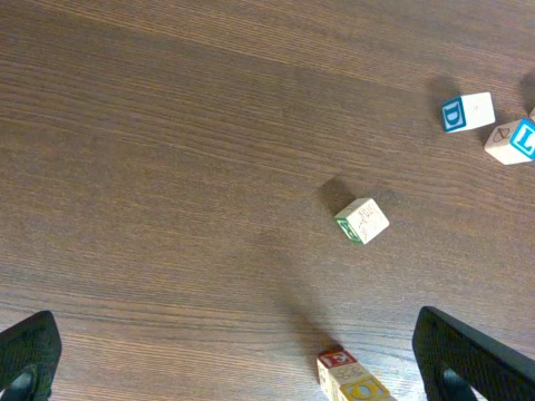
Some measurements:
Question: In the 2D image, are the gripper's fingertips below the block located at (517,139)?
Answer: Yes.

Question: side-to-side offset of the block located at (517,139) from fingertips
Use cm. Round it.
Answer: Around 27 centimeters to the right.

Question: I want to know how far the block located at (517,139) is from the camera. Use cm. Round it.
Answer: Approximately 34 centimeters.

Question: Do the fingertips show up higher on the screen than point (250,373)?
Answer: Yes.

